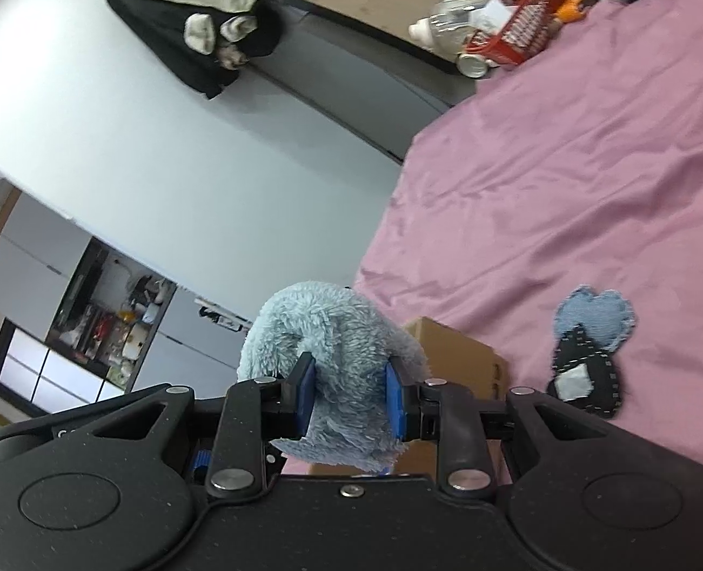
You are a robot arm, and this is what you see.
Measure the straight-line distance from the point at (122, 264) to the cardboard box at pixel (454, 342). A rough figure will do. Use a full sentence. A string stretched from the point at (122, 264) to the cardboard box at pixel (454, 342) would measure 300 cm.
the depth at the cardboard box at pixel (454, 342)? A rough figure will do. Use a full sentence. The image puts the cardboard box at pixel (454, 342) at a depth of 30 cm.
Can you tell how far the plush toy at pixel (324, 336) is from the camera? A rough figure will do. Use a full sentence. The camera is separated from the plush toy at pixel (324, 336) by 13 cm.
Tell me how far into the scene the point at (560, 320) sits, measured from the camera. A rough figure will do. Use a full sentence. Measured from the camera, the point at (560, 320) is 27 cm away.
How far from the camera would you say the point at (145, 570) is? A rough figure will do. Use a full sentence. Measured from the camera, the point at (145, 570) is 4 cm away.
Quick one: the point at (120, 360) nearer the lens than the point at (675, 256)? no
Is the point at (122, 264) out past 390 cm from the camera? no
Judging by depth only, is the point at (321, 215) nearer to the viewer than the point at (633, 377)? no
